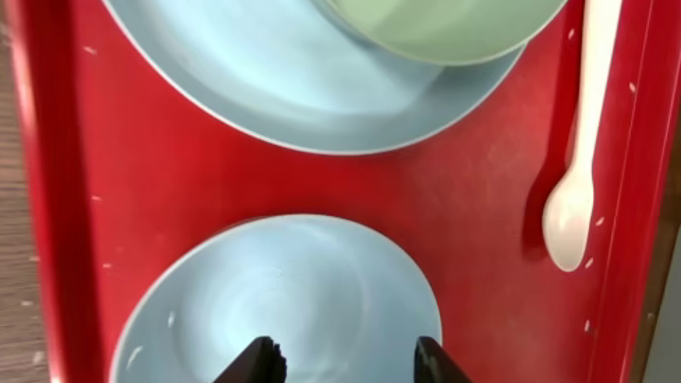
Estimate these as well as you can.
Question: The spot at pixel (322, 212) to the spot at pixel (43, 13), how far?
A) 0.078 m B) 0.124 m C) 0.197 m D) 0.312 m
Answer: B)

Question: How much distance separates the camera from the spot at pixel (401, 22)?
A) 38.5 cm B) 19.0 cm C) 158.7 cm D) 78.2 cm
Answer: B)

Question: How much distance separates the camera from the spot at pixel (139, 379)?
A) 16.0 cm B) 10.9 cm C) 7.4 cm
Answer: A)

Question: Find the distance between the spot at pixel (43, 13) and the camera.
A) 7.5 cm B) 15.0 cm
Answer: B)

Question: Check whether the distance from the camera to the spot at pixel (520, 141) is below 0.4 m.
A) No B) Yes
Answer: B)

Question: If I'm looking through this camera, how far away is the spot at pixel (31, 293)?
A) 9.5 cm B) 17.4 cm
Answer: B)

